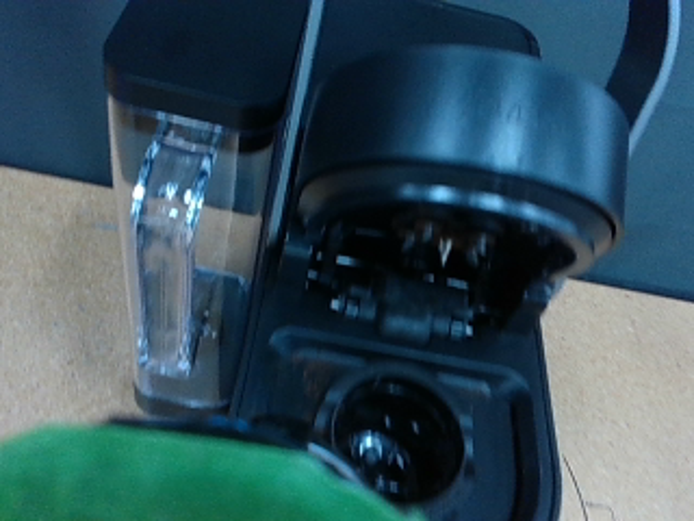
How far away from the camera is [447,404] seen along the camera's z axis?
246mm

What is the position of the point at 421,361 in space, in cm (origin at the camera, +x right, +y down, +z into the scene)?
(2.5, 3.9, 25.8)

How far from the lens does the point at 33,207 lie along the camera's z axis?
58.9 centimetres

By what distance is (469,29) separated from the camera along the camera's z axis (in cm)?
34.7

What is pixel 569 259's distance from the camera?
0.218 meters

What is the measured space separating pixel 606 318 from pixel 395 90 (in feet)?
1.774

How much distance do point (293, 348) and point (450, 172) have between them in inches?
4.27

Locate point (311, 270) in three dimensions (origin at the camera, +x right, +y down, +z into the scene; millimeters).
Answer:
(-19, 4, 269)

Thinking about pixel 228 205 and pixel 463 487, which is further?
pixel 228 205

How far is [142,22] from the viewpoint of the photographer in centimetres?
29.0

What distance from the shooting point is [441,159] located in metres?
0.173

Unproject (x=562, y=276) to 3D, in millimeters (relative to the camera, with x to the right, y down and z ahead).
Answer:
(73, 6, 236)

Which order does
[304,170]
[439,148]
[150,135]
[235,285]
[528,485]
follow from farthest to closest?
[235,285] → [150,135] → [528,485] → [304,170] → [439,148]

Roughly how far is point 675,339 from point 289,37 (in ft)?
1.728

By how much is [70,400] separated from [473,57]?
1.395 ft

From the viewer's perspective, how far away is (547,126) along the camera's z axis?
17.7 centimetres

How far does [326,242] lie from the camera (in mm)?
266

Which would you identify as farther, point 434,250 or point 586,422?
point 586,422

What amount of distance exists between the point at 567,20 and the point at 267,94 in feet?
1.102

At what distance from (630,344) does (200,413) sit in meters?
0.409

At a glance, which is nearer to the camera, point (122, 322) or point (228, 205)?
point (228, 205)

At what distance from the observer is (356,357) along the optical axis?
0.843ft

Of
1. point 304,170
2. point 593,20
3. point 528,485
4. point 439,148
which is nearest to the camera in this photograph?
point 439,148
